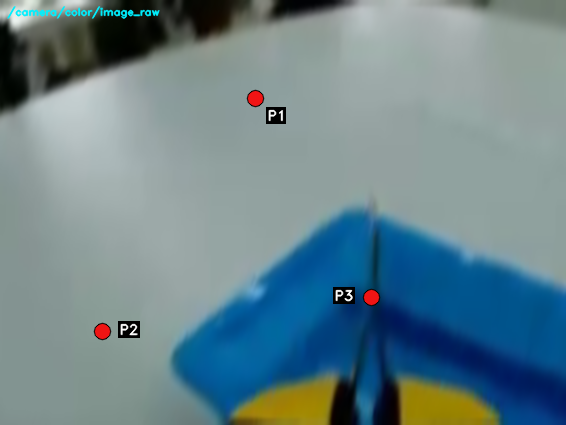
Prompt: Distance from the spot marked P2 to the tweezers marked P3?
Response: 15.8 centimetres

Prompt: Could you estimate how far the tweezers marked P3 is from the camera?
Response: 23.3 centimetres

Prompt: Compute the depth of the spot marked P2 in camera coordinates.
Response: 24.5 centimetres

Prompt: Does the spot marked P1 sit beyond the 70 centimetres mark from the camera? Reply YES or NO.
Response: NO

